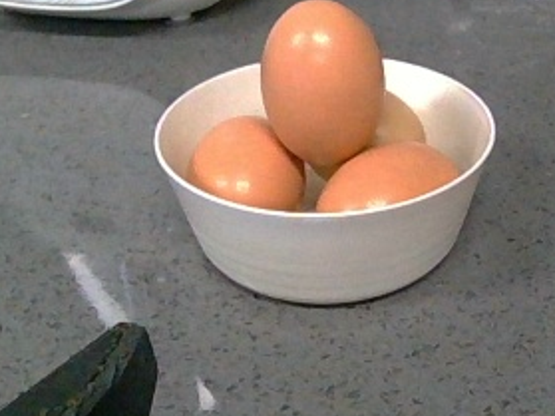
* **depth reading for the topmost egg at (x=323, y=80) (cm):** 26
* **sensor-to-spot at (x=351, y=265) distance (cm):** 25
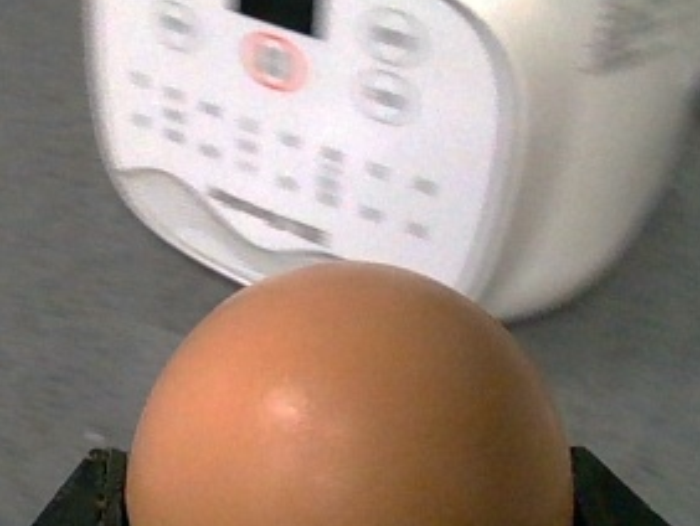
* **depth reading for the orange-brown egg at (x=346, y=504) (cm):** 8
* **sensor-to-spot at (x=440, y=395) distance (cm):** 8
